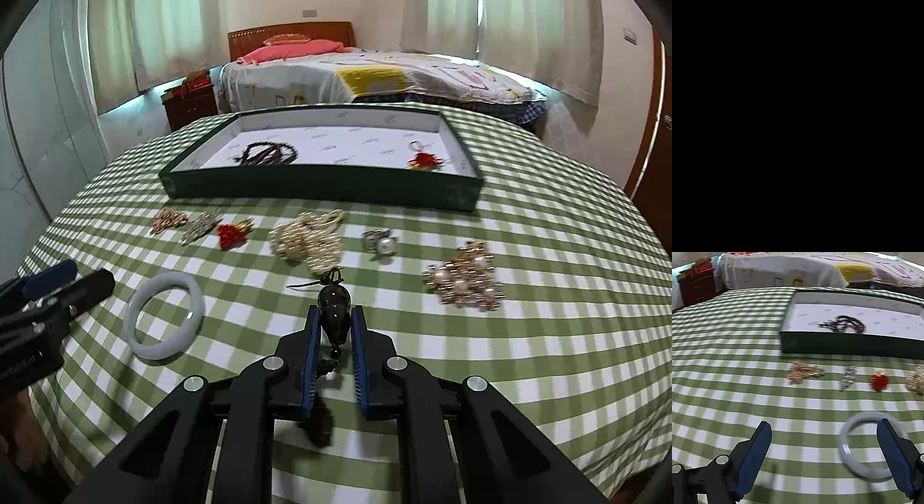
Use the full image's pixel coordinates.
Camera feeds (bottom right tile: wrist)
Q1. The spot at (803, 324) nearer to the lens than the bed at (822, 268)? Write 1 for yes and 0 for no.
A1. 1

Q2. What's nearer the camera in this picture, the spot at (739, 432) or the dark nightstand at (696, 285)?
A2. The spot at (739, 432)

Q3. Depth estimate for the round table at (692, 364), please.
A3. 24.9 cm

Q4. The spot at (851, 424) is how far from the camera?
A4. 16.1 cm

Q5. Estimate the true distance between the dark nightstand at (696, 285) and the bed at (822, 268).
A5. 175.5 cm

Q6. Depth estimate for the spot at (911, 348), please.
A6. 22.4 cm

